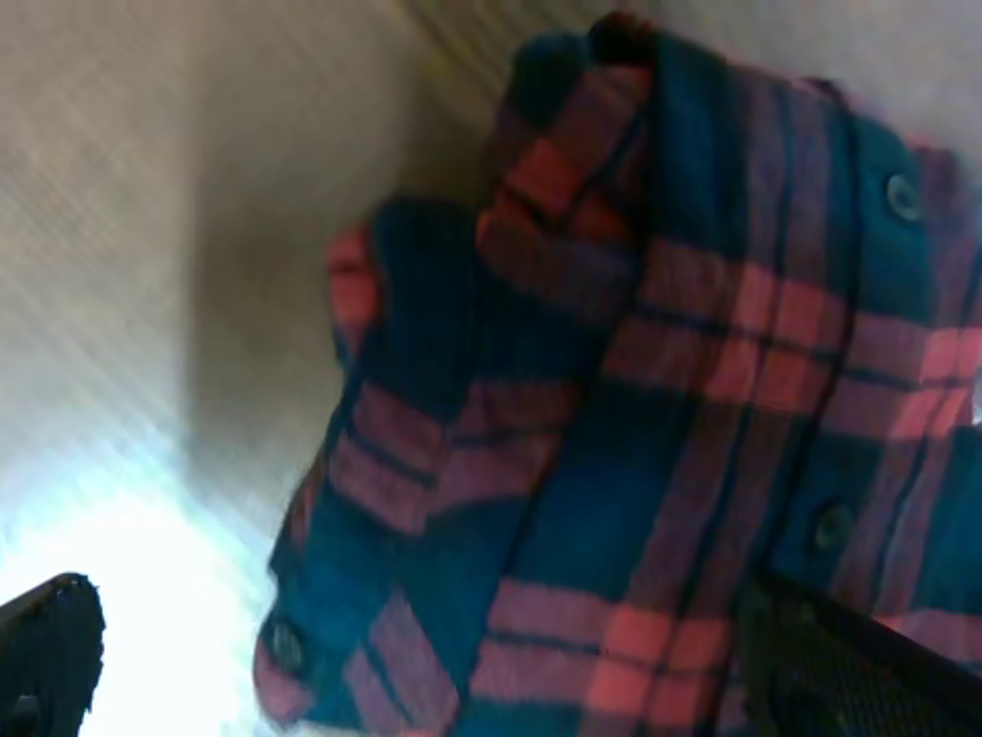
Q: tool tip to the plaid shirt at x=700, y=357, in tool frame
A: right: 0.05m, up: 0.02m and forward: 0.04m
